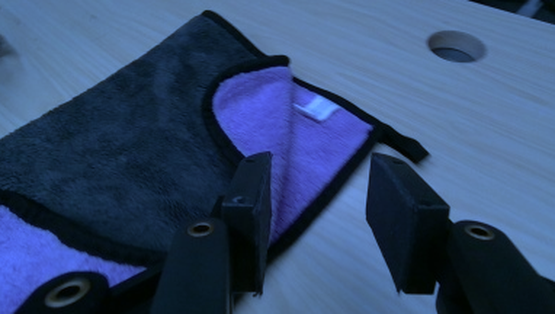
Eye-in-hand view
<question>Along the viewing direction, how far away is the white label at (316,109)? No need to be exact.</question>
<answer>approximately 227 millimeters</answer>
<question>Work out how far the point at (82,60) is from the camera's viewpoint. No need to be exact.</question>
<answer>approximately 297 millimeters</answer>
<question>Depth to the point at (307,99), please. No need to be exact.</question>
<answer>approximately 236 millimeters</answer>
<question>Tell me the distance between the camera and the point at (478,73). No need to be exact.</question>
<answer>approximately 249 millimeters</answer>
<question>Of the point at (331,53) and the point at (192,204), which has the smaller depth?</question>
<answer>the point at (192,204)</answer>
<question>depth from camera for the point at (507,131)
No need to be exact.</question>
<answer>approximately 211 millimeters</answer>
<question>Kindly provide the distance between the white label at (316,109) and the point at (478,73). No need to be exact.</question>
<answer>approximately 142 millimeters</answer>
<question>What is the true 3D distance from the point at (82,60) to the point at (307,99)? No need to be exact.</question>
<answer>approximately 218 millimeters</answer>
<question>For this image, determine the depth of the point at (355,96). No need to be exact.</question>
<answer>approximately 242 millimeters</answer>
